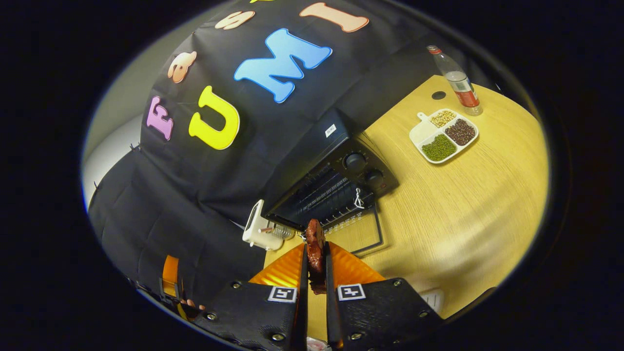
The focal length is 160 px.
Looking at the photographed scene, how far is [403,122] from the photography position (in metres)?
0.40

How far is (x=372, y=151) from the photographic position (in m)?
0.27

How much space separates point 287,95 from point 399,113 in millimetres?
403

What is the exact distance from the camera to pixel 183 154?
2.190 ft

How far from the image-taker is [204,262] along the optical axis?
0.76 metres

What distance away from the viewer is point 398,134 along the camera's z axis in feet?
1.31

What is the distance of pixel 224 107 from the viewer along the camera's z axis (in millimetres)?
521

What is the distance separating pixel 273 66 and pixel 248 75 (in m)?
0.10

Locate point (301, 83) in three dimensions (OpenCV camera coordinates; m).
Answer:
(-0.046, -0.383, 0.464)

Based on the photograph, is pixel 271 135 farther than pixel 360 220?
Yes

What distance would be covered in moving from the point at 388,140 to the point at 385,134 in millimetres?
39

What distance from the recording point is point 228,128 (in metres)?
0.59

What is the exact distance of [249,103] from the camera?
1.688 feet

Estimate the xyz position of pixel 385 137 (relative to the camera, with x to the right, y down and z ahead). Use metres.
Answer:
(0.224, -0.144, 0.442)

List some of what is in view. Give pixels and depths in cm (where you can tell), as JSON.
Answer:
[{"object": "plastic bottle", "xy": [458, 80]}, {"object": "white toaster", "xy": [256, 229]}, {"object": "black electric oven", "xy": [336, 161], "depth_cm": 27.6}, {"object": "divided white dish", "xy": [443, 132], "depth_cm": 24.7}, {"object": "wire rack", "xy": [331, 195]}, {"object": "wooden table", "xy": [463, 204]}]

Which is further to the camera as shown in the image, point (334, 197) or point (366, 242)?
point (334, 197)

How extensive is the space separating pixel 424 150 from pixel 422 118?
0.399 ft

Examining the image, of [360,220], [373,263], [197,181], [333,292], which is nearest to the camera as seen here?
[333,292]
